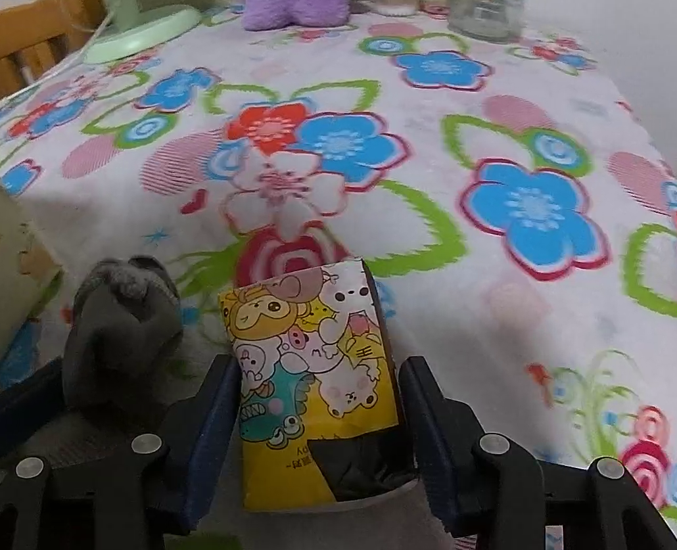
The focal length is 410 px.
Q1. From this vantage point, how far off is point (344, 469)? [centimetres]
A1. 9.7 cm.

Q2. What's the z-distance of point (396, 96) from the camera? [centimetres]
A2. 26.4 cm.

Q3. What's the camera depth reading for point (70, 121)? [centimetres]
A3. 29.4 cm.

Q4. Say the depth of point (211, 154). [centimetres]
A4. 23.0 cm.

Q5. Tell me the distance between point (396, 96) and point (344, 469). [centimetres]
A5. 24.6 cm.

